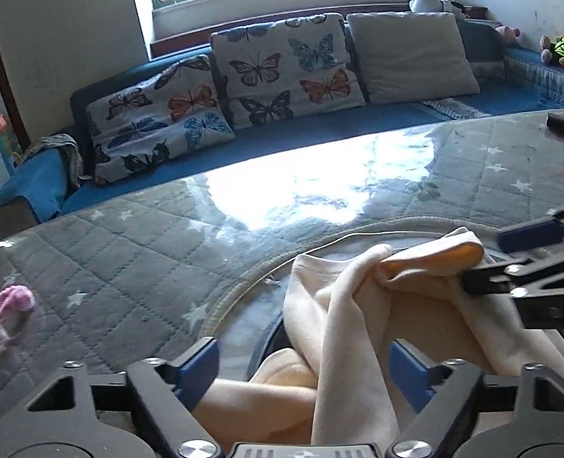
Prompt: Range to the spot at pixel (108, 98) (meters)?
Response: about 1.483 m

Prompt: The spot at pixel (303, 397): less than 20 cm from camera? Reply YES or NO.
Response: YES

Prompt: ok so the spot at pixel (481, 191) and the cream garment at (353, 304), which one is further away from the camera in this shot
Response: the spot at pixel (481, 191)

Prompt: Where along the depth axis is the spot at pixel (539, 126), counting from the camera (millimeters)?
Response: about 452 mm

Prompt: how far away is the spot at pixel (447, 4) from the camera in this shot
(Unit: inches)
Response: about 64.3 in

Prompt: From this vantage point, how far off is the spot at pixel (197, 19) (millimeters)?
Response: about 2063 mm

